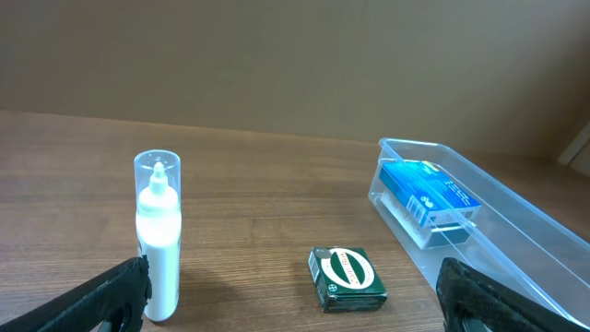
In this photo, the way the green box at x=348, y=286 must go, left or right, to reach the container at x=519, y=248 is right.
Vertical direction in the photo, the bottle to the green box at x=348, y=286: down.
The correct sideways move for the gripper to line up with the bottle is to the left.
The depth of the bottle relative to the container at x=519, y=248, from the camera's perspective: closer.
